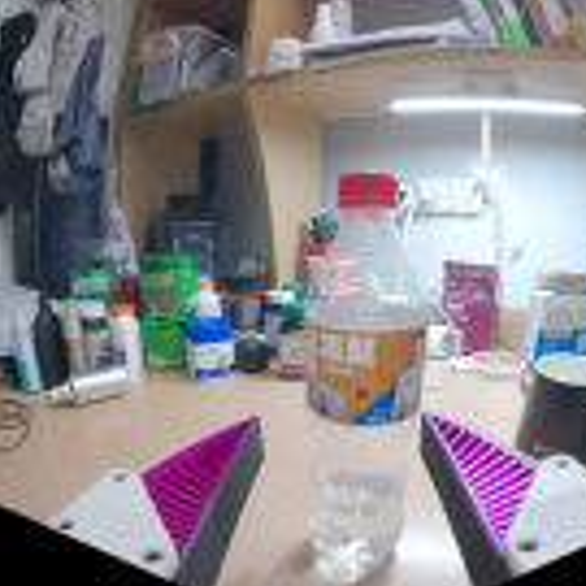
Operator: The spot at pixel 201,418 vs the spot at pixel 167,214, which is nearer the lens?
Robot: the spot at pixel 201,418
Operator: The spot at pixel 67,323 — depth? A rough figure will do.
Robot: around 0.48 m
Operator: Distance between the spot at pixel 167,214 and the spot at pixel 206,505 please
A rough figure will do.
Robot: around 0.75 m
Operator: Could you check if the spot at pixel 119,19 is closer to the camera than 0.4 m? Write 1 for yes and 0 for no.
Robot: 0
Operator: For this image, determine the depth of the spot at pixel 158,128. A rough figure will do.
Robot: around 0.83 m
